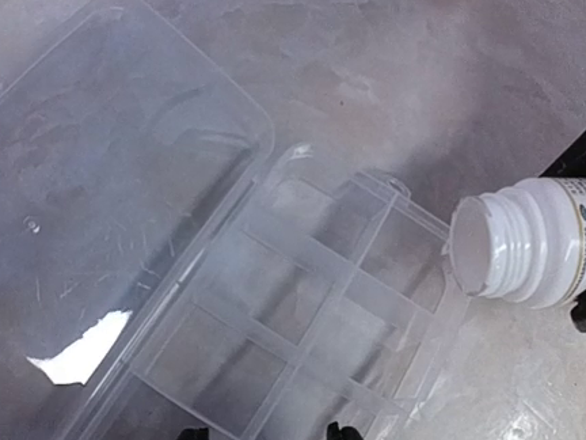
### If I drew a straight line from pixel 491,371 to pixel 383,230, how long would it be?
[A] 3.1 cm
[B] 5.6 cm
[B]

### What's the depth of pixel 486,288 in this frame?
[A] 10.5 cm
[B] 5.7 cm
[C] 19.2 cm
[A]

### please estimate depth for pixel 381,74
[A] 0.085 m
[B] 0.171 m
[B]

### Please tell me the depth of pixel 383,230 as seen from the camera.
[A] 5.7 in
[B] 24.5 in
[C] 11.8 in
[A]

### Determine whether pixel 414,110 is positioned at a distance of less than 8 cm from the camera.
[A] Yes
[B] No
[B]

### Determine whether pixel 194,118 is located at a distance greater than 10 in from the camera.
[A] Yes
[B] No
[B]

